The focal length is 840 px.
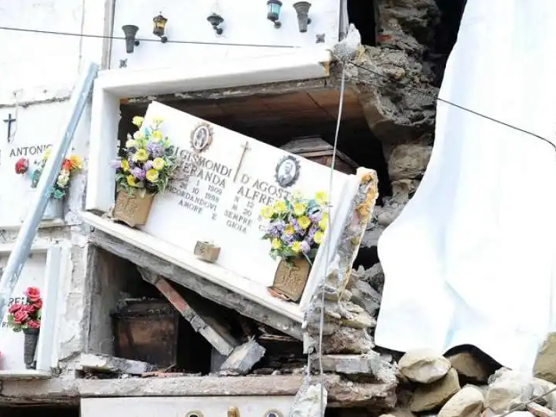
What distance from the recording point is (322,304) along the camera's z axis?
6.59m

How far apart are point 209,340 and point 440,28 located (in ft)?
16.0

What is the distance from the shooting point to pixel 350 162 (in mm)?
8467

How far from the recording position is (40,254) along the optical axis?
321 inches

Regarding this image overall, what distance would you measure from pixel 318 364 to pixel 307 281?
68cm

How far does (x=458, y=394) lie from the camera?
20.9 feet

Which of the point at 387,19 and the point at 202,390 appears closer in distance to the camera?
the point at 202,390

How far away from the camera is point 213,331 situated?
25.2 ft

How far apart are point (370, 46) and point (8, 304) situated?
448 cm

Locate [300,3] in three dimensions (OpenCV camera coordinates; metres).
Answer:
(0.21, -1.92, 7.84)

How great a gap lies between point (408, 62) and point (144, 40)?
2670mm

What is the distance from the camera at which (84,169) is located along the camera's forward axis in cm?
819

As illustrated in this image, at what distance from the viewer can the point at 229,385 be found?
7.12 meters

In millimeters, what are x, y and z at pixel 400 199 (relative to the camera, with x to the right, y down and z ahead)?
(1238, -91, 8503)

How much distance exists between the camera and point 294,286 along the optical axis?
7025mm

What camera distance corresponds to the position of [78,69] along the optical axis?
27.8 feet

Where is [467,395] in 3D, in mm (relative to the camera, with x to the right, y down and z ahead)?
(1419, 1402, 6297)

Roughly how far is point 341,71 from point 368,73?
36cm

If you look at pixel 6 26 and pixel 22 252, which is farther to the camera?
pixel 6 26

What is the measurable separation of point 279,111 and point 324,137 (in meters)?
0.75

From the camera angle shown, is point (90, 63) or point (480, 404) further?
point (90, 63)
